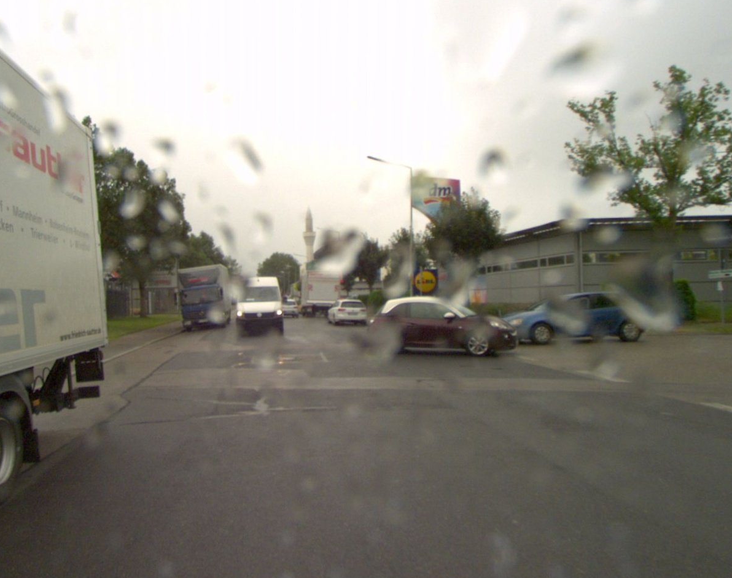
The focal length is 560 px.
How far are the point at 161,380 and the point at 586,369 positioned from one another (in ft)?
29.2

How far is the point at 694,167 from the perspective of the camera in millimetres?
21655

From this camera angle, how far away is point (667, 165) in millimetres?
21512

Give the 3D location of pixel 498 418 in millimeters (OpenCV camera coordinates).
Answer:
(1650, 1744, 7891)

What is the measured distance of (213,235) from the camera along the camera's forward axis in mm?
73021

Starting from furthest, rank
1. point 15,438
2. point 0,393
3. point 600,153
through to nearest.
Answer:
point 600,153
point 15,438
point 0,393

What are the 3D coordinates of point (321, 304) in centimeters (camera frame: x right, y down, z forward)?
(-388, 123, 4320)

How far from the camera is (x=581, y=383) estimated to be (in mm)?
10843

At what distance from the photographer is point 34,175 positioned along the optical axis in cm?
483

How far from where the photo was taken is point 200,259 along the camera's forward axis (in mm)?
61499

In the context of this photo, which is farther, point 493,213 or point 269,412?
point 493,213

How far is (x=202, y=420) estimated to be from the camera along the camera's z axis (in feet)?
25.0

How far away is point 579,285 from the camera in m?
30.8

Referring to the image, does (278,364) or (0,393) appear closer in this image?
(0,393)

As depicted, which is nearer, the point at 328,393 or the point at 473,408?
the point at 473,408

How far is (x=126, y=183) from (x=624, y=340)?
23.0 m

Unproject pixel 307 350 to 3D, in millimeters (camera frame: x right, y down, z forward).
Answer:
(-1966, 1917, 17099)

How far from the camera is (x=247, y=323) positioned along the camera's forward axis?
73.6ft

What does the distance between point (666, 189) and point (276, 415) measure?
18.7 m

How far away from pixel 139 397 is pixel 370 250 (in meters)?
44.6

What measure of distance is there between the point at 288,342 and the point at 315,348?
2.98 m

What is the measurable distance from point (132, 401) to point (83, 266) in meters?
3.81

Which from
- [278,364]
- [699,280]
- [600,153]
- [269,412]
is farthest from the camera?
[699,280]
